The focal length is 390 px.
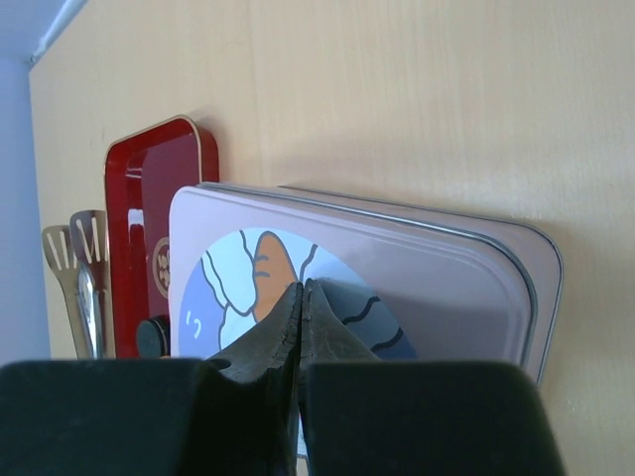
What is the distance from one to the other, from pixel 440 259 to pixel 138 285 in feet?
1.100

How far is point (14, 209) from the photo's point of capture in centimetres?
59.9

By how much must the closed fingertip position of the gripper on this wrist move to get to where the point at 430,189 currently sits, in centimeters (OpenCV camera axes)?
(5.8, -4.4, 3.8)

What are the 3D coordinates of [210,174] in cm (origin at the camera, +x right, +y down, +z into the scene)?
(-7.8, -4.8, 28.2)

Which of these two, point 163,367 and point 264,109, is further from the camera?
point 264,109

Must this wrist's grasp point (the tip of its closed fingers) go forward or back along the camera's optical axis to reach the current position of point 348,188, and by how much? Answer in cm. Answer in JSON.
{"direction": "forward", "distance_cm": 6.8}

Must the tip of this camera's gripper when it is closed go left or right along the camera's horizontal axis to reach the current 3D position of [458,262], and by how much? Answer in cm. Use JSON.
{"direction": "right", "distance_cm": 4.4}

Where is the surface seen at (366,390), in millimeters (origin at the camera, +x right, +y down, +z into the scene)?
(4, 12, 32)

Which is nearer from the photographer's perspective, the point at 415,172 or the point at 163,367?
the point at 163,367

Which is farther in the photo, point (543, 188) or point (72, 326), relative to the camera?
point (72, 326)

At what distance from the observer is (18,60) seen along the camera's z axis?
606mm

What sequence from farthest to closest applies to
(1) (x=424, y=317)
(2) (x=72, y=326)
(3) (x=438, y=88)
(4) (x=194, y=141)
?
(2) (x=72, y=326)
(4) (x=194, y=141)
(3) (x=438, y=88)
(1) (x=424, y=317)

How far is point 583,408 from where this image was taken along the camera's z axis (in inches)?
5.99

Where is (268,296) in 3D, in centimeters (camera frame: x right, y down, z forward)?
(-2.2, 2.3, 16.6)

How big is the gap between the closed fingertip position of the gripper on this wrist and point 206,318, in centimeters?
7.3

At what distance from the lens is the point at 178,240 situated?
20.6 cm

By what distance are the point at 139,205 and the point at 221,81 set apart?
15.4 centimetres

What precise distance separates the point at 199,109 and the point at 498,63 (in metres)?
0.216

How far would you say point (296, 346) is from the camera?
3.50 inches

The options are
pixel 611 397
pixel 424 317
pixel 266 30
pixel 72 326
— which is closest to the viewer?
pixel 424 317

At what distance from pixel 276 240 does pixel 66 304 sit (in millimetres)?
437

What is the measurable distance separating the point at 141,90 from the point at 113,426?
1.260 ft

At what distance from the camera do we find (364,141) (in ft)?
0.684

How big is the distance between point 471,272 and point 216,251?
0.119m

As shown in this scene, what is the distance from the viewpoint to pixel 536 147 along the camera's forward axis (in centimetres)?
15.8

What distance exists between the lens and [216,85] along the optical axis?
0.285 m

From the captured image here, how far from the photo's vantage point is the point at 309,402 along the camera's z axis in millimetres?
32
